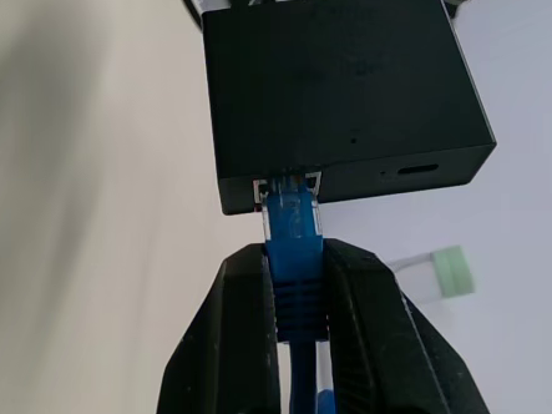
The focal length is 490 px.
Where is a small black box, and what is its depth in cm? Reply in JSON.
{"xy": [348, 87], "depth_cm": 10.6}
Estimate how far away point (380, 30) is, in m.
0.11
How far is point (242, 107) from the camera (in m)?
0.11
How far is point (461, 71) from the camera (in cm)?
10.8
